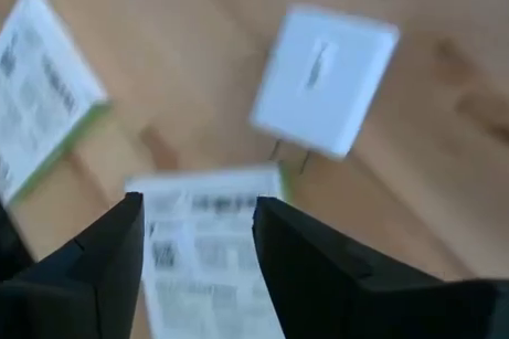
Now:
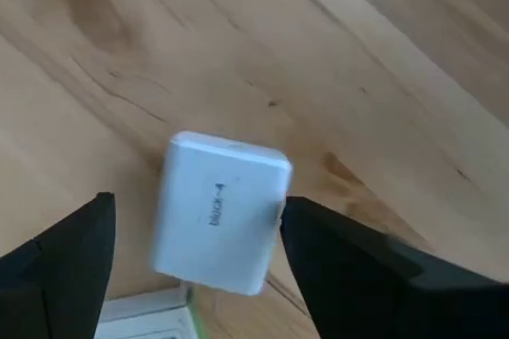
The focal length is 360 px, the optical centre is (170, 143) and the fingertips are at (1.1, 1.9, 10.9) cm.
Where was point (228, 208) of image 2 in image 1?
[325, 69]
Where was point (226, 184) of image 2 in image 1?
[327, 48]
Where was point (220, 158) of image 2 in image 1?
[325, 25]
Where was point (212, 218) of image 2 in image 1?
[310, 78]
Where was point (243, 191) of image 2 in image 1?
[342, 54]
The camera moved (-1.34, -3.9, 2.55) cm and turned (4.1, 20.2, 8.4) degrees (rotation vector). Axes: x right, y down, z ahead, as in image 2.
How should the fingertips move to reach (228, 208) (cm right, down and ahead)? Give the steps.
Same point in image 1: (325, 69)
Lens distortion: small
Without the rotation = (325, 69) rotated by (-4.1, -20.2, -8.4) degrees = (180, 89)
Disparity in y = 89 - 208 = -119 px
Pixels from centre = 89 - 143 = -54 px
Depth = (focal length * move down - pixels from centre * move ahead) / disparity = (360 * (-3.9) - (-54) * 2.55) / (-119) = (-1404 - (-137.7)) / (-119) = -1266.3 / (-119) = 10.6 cm
Right of the camera = (x - centre x) * depth / focal length = (228 - 170) * 10.6 / 360 = 1.7 cm
Down from the camera = (y - centre y) * depth / focal length = (208 - 143) * 10.6 / 360 = 1.9 cm
From the fingertips = (right, down, depth) - fingertips = (1.7, 1.9, 10.6) - (1.1, 1.9, 10.9) = (0.6, 0.0, -0.3) cm
If I closed now, would that point be between the fingertips? yes
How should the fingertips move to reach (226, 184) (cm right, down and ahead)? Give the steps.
Same point in image 1: (327, 48)
Lens distortion: small
Without the rotation = (327, 48) rotated by (-4.1, -20.2, -8.4) degrees = (178, 70)
Disparity in y = 70 - 184 = -114 px
Pixels from centre = 70 - 143 = -73 px
Depth = (focal length * move down - pixels from centre * move ahead) / disparity = (360 * (-3.9) - (-73) * 2.55) / (-114) = (-1404 - (-186.15)) / (-114) = -1217.85 / (-114) = 10.7 cm
Right of the camera = (x - centre x) * depth / focal length = (226 - 170) * 10.7 / 360 = 1.7 cm
Down from the camera = (y - centre y) * depth / focal length = (184 - 143) * 10.7 / 360 = 1.2 cm
From the fingertips = (right, down, depth) - fingertips = (1.7, 1.2, 10.7) - (1.1, 1.9, 10.9) = (0.6, -0.7, -0.2) cm
If I closed now, would that point be between the fingertips? yes
